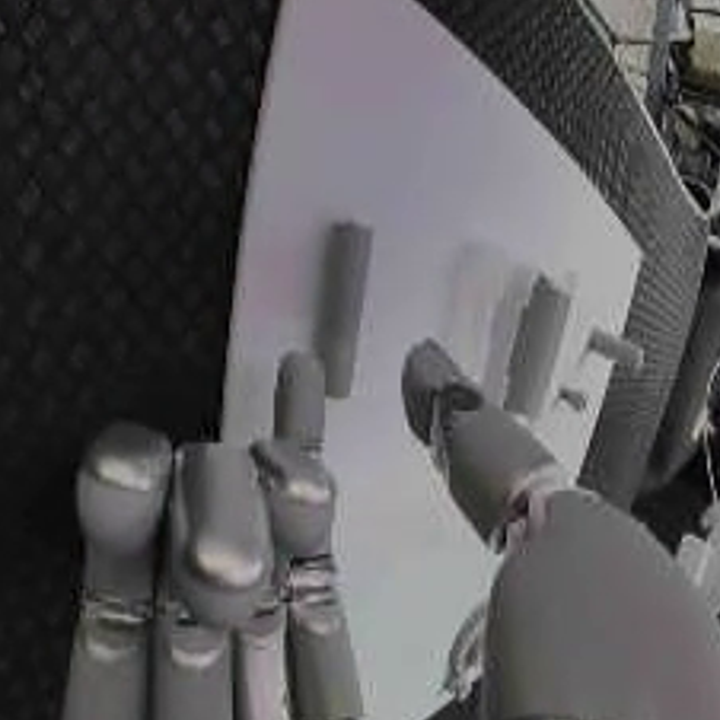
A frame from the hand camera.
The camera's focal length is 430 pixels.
Using depth, how far is the bar @ (342, 301) from the board @ (393, 144)? Reply in plain English. Roughly 5.7 cm.
Compute the depth of pixel (52, 670) in camera coordinates. Reply in plain English. Estimated at 12.0 cm.
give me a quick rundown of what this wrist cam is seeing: A grey robotic hand with jointed fingers is reaching over a pale board on a dark textured surface. A few grey bar-like pieces and smaller parts are on the board, and there's some clutter in the background at the upper right.
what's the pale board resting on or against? The pale board is on a dark, textured surface.
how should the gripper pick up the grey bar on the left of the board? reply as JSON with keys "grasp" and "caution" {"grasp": "pinch it across its narrow width between thumb and index finger", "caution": "close gently and avoid pressing the fingertips hard into the board"}
